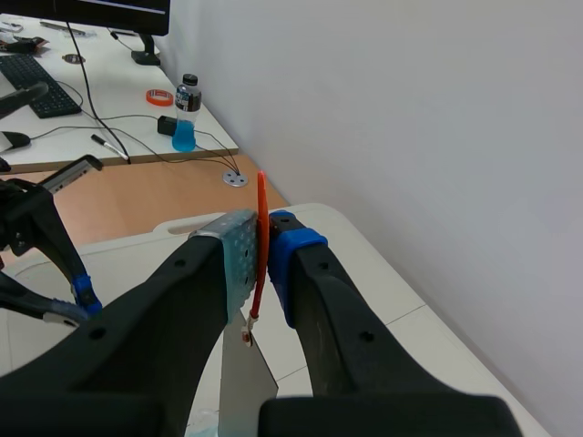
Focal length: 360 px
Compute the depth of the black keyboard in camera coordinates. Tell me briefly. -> From the lens, the black keyboard is about 112.9 centimetres away.
